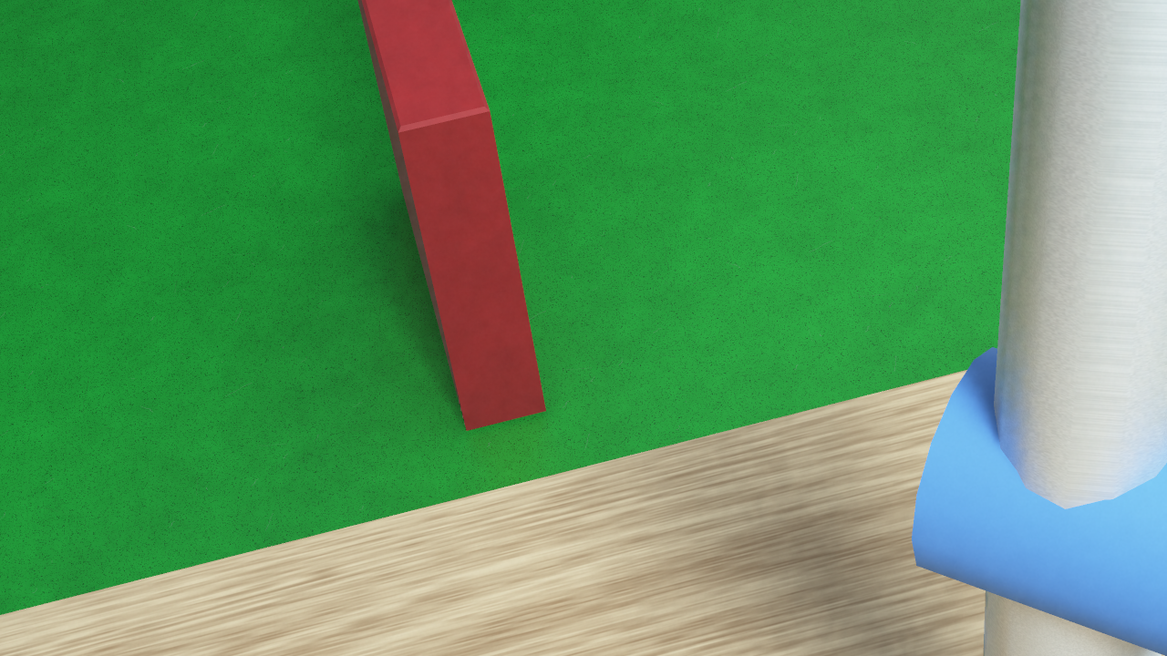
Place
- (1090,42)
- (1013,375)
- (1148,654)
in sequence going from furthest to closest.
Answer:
1. (1148,654)
2. (1013,375)
3. (1090,42)

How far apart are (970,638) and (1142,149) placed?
33.1 cm

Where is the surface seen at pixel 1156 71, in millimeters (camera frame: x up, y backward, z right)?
(50, -369, 111)

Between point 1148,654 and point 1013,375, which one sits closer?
point 1013,375

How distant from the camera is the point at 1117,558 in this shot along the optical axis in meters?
0.441

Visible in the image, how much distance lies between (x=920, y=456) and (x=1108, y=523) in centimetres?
30.2

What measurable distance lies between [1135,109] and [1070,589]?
5.09 inches

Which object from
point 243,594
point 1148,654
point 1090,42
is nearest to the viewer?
point 1090,42

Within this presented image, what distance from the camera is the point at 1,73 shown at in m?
2.750

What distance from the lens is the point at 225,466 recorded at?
2.097m

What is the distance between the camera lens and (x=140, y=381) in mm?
2219

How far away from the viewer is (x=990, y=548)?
459mm

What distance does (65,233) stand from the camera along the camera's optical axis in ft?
8.030

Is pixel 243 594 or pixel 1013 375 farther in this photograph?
pixel 243 594

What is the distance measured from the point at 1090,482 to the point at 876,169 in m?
1.935

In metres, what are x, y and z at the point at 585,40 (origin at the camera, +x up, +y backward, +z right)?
(0.397, -2.632, 0.003)

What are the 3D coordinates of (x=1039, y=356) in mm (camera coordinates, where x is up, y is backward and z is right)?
(-6, -425, 102)

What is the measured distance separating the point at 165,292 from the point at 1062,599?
6.510ft

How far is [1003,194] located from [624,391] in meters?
0.540

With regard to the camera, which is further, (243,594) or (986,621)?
(243,594)

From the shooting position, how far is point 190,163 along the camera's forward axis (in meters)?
2.529

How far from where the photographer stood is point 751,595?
703mm

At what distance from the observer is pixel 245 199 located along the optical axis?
2.456m
